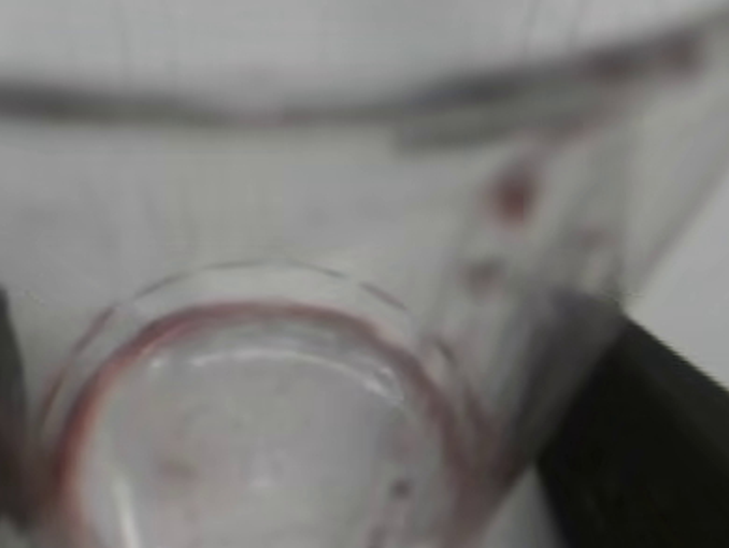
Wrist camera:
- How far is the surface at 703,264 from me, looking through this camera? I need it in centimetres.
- Depth: 12.7 cm.
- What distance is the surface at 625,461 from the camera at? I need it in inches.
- The camera is 4.0 in from the surface at 625,461.
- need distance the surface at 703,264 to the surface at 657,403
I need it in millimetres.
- Approximately 37 mm.
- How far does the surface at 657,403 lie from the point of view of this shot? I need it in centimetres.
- Roughly 9.6 cm.
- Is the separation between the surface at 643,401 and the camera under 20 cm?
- Yes.
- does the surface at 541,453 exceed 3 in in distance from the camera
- Yes.
